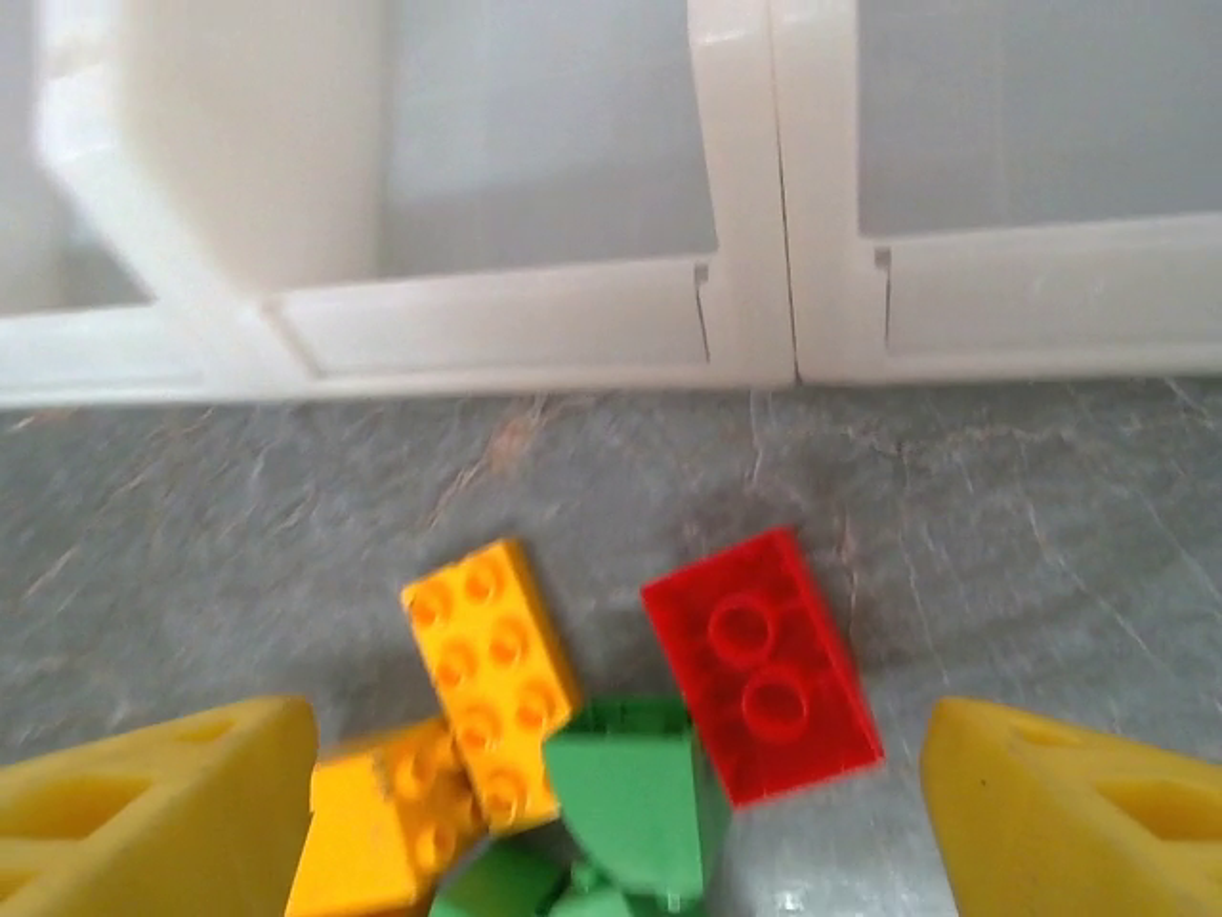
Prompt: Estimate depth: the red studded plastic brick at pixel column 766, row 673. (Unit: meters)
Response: 0.147 m

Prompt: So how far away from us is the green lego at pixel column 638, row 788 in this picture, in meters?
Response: 0.145 m

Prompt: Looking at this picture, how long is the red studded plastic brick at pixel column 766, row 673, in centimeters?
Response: 4.7 cm

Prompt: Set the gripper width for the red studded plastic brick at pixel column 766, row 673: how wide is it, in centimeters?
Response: 3.3 cm

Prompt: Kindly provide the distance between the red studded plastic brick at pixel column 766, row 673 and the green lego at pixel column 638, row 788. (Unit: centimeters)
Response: 3.4 cm

